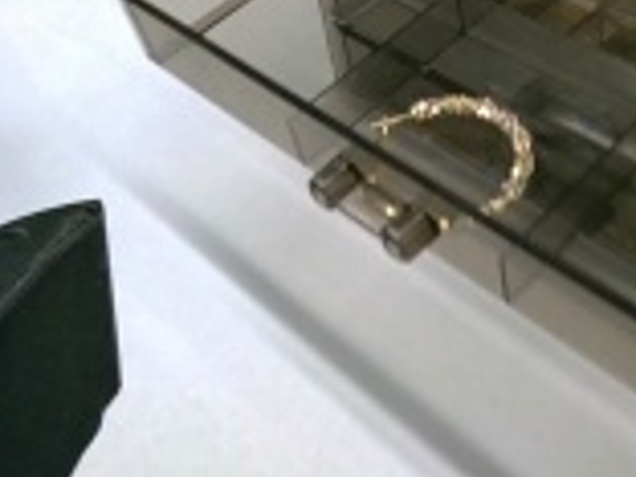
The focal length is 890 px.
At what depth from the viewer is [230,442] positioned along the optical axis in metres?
0.270

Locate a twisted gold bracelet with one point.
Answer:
(466, 140)

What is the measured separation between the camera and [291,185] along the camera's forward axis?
0.333 metres

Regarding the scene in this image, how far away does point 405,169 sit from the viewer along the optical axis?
7.67 inches

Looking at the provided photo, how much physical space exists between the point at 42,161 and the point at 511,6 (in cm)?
21.2

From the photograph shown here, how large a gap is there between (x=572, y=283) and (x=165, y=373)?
0.161m

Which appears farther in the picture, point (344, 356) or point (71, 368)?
point (344, 356)

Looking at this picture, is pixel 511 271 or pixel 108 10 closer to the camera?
pixel 511 271

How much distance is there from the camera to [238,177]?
1.118 ft

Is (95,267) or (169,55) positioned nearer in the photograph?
(95,267)

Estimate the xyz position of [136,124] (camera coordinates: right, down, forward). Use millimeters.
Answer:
(-74, -48, 372)

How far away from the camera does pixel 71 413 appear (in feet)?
0.291

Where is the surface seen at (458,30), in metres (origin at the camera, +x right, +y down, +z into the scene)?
(0.042, -0.062, 0.260)

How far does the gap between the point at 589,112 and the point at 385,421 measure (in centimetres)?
10.7

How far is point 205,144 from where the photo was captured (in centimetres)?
35.7

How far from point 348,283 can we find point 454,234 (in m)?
0.106

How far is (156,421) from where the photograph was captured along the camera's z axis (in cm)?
27.9

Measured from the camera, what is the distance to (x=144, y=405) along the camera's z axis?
28.5 cm
